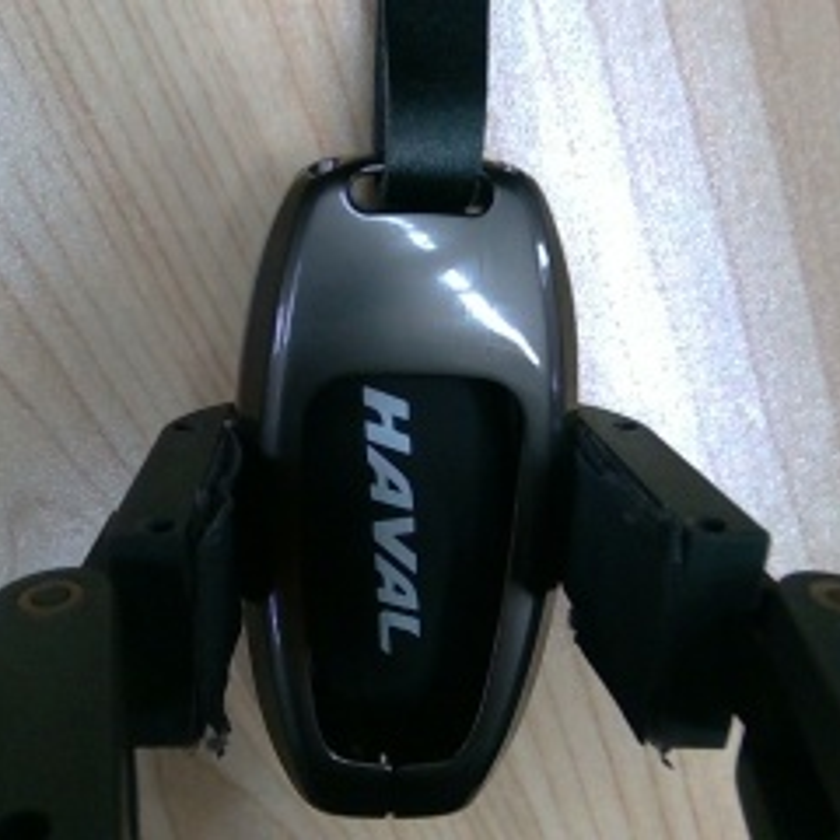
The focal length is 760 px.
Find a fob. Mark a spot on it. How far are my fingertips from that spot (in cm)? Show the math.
Where the fingertips would meet: at (391, 463), depth ≈ 11.2 cm
Fob: at (407, 365), depth ≈ 7.4 cm
Forward = object depth - fingertip depth = 7.4 - 11.2 = -3.8 cm
Right of the fingertips ≈ -0.1 cm
Down from the fingertips ≈ -1.2 cm
Distance = √(forward² + right² + down²) = √((-3.8)² + (-0.1)² + (-1.2)²) = 4.0 cm
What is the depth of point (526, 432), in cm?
7.6
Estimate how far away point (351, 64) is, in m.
0.095
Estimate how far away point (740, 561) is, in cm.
6.4
